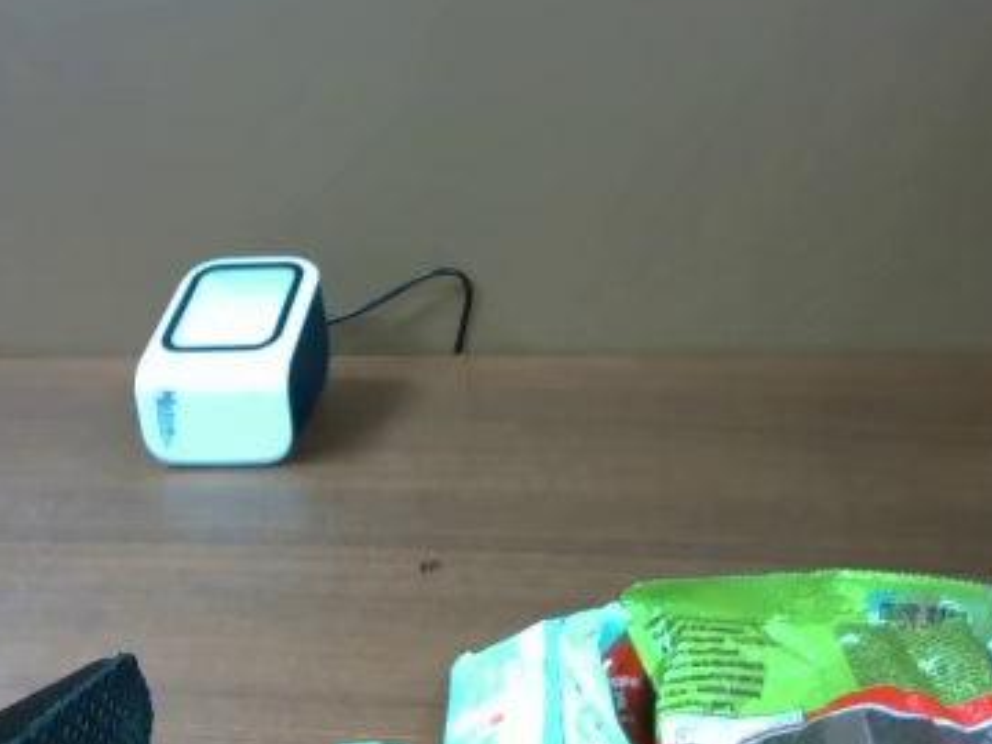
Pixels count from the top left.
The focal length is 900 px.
In this picture, the green snack bag near [828, 687] is positioned, with respect to the white barcode scanner, to the right.
Pushing the green snack bag near [828, 687] to the white barcode scanner moves it, in depth from the camera, farther
Looking at the image, the green snack bag near [828, 687] is positioned relative to the white barcode scanner in this vertical direction: down.
